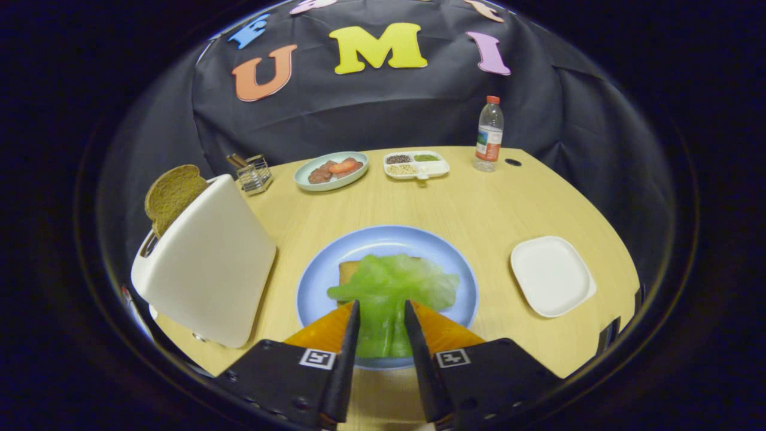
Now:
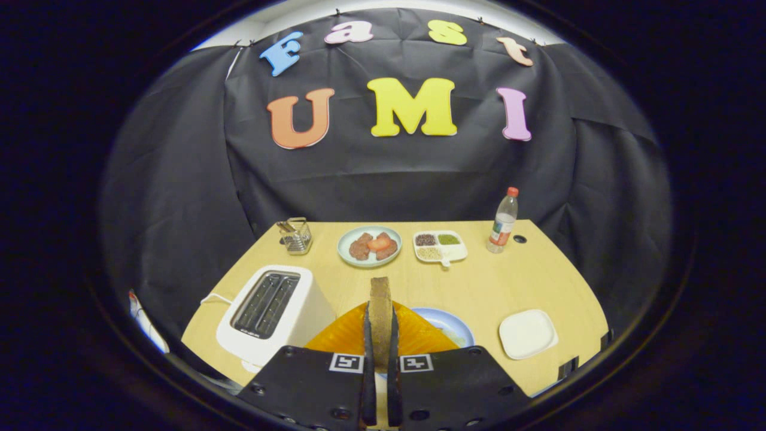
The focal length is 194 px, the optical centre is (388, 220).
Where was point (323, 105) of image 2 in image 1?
[285, 58]
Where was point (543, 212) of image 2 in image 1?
[535, 147]
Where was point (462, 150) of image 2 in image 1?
[436, 80]
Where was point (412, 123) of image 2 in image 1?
[377, 59]
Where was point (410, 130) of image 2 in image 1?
[377, 65]
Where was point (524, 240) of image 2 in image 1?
[519, 164]
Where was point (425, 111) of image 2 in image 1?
[390, 48]
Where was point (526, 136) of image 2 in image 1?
[505, 71]
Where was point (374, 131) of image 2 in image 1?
[338, 70]
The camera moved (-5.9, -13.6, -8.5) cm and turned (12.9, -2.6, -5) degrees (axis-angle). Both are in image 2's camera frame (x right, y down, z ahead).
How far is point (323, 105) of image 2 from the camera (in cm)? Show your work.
Same point in image 1: (285, 58)
Lens distortion: too large to triangulate
Depth ≈ 64.8 cm
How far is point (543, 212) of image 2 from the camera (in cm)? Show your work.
Same point in image 1: (535, 147)
Lens distortion: too large to triangulate
Depth ≈ 82.3 cm
